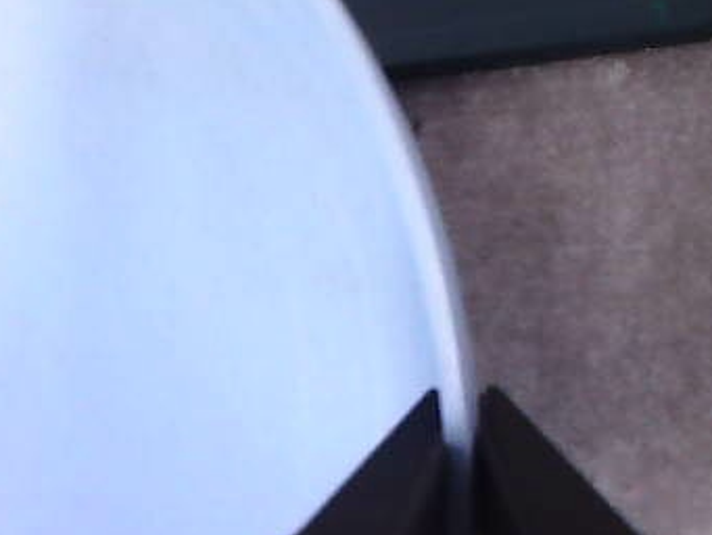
What's the depth to pixel (220,281) in inches? Roughly is fine.
6
Find the distance between pixel (220,281) and pixel (525,494). (Unit: inches) Roughly is fine.
3
How far from the camera would you say pixel (550,97) is in inches? Roughly is fine.
10
quick q: pixel (276,109) farther from cam than pixel (454,187)? Write 1 for yes and 0 for no.
0
What is the depth value of pixel (418,481) in inches? Roughly is fine.
4
Find the depth of pixel (291,429). (Unit: inches) Roughly is fine.
6
